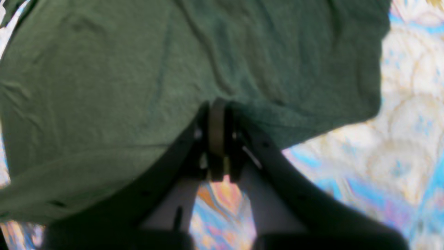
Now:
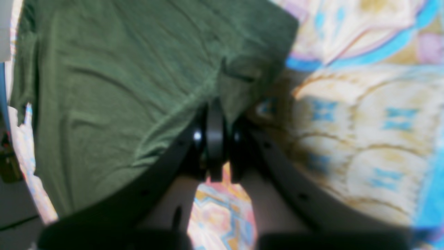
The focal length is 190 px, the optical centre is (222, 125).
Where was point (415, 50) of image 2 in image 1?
out of view
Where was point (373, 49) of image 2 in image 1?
out of view
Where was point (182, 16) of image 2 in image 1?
out of view
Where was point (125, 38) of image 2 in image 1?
out of view
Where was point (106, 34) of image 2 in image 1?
out of view
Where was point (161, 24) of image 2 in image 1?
out of view
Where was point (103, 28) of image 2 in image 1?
out of view
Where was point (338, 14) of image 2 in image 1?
out of view
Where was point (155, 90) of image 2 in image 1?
[231, 12]
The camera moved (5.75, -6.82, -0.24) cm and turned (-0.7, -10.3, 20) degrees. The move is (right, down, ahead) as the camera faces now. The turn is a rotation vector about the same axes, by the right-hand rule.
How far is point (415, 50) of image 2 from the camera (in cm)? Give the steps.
Same point in image 1: out of view, so can't triangulate
Depth ≈ 7.4 cm
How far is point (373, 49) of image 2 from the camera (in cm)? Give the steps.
Same point in image 1: out of view, so can't triangulate
Depth ≈ 8.1 cm
